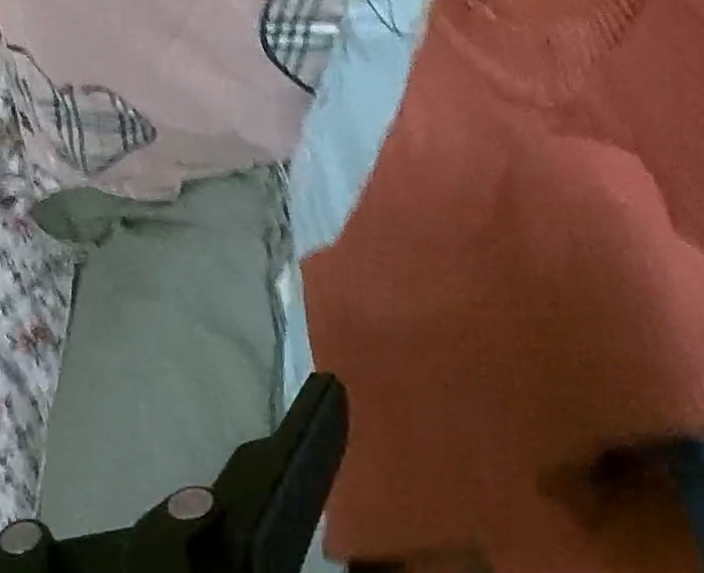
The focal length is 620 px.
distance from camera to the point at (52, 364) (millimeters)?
677 millimeters
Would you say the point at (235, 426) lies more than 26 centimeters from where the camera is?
yes
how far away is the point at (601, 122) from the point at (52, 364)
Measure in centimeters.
68.7 centimeters
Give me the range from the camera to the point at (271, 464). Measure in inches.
3.7 inches
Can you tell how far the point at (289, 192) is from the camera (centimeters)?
60.3 centimeters
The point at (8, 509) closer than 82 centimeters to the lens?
yes
